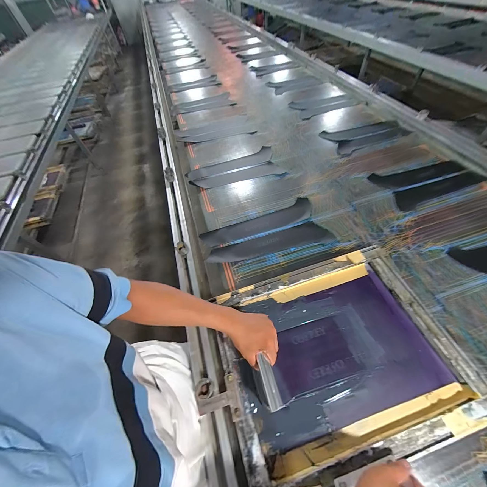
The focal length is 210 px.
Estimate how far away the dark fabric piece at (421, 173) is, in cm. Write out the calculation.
Edges: (372, 183), (463, 167)
Real size ≈ 38.7 cm
Size in the image = √((463 − 372)² + (183 − 167)²) = 92 px
Depth = focal length × real size ÷ size in the image = 210 × 38.7 ÷ 92 = 88.3 cm
